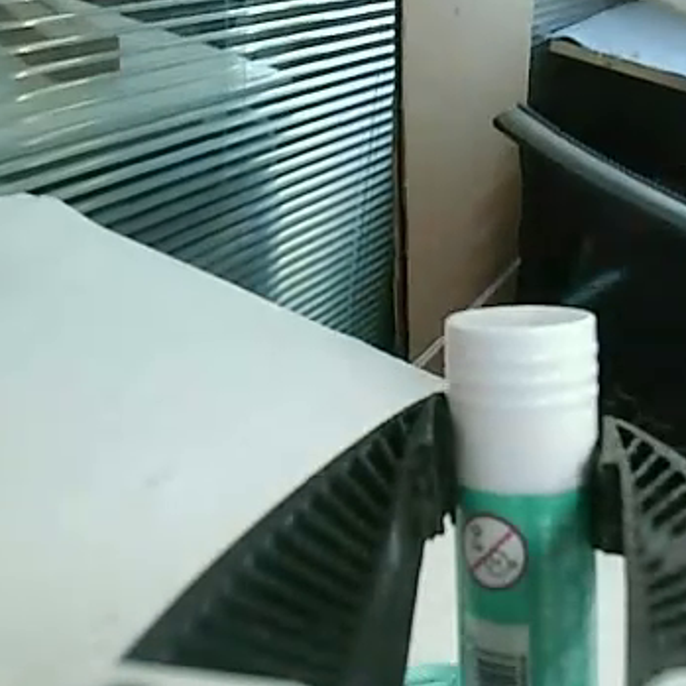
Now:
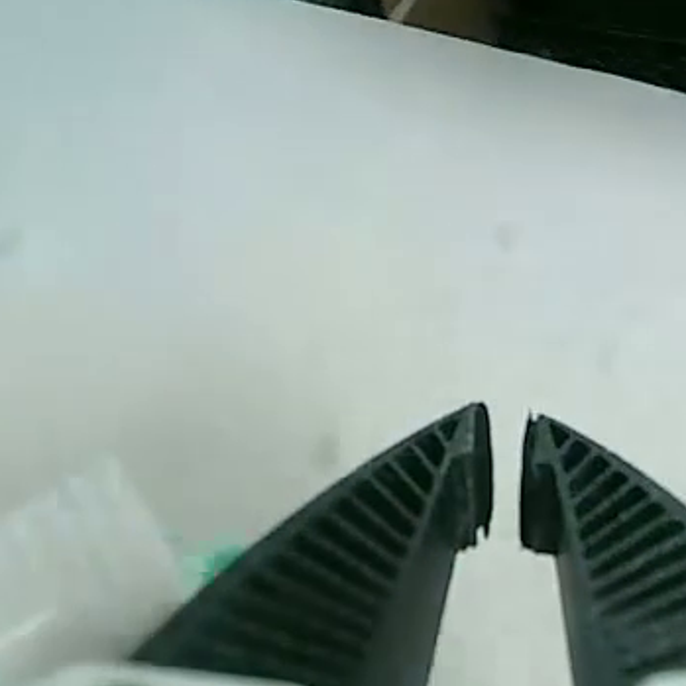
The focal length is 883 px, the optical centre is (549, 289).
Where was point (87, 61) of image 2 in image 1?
[234, 368]
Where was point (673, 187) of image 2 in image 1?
hidden
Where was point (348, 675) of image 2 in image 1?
on the gripper
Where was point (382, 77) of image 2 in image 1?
hidden
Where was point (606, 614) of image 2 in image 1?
on the gripper
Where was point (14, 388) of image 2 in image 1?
[149, 585]
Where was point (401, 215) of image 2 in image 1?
hidden
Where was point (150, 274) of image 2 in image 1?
[255, 523]
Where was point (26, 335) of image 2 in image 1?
[163, 549]
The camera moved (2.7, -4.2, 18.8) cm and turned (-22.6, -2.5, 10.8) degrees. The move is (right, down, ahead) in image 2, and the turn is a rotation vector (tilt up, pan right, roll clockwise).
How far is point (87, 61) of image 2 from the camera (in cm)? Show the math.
Match in image 1: (234, 368)
Lens distortion: small
With the camera's turn undone = (234, 368) rotated by (22.6, 2.5, -10.8) degrees = (255, 71)
Disparity in x = 255 - 87 = 168 px
Pixels from centre = 255 - 549 = -294 px
Depth = (focal length × move right - pixels from centre × move ahead) / disparity = (883 × 2.7 - (-294) × 18.8) / 168 = (2384.1 - (-5527.2)) / 168 = 7911.3 / 168 = 47.1 cm
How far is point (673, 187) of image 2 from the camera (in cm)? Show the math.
Match in image 1: hidden, so can't triangulate
Depth by eye ≈ 42.3 cm
